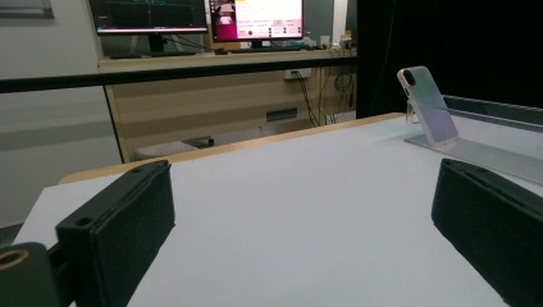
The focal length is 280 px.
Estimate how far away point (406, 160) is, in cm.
42.4
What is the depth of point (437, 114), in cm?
44.8
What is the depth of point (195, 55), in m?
1.453
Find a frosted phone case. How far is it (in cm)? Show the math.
Location: (423, 92)
Edges: (410, 68), (446, 142)
Size in the image = √((446 − 410)² + (142 − 68)²) = 82 px
Physical size ≈ 14.9 cm
Depth = focal length × physical size ÷ size in the image = 280 × 14.9 ÷ 82 = 50.9 cm
